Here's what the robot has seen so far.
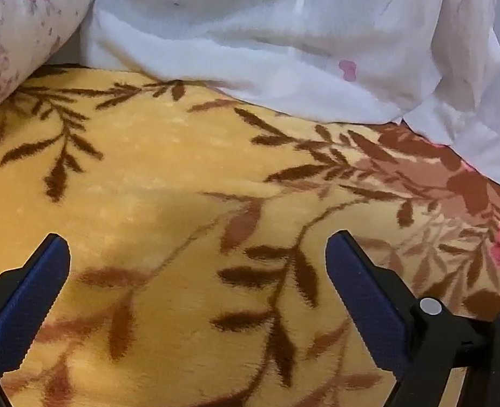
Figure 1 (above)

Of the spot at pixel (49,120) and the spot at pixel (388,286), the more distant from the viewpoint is the spot at pixel (49,120).
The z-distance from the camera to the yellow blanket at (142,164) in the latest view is 301 millimetres.
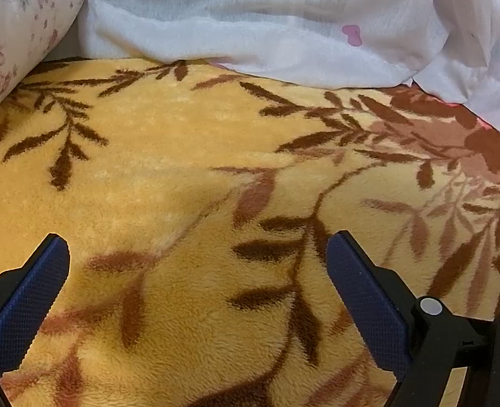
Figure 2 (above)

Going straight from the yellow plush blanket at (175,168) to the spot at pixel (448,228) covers 242 millimetres.
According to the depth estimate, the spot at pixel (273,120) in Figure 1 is 404 millimetres from the camera.
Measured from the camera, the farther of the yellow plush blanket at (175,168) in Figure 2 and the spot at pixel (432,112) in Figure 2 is the spot at pixel (432,112) in Figure 2.
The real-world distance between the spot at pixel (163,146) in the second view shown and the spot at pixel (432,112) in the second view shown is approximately 354 millimetres.
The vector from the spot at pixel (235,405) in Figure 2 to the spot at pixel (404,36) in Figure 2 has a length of 443 millimetres.
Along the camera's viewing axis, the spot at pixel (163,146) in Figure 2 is 294 millimetres out.
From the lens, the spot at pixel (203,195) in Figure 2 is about 252 millimetres away.
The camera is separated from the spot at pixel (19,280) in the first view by 76 millimetres.
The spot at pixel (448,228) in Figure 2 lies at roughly 250 millimetres from the camera.
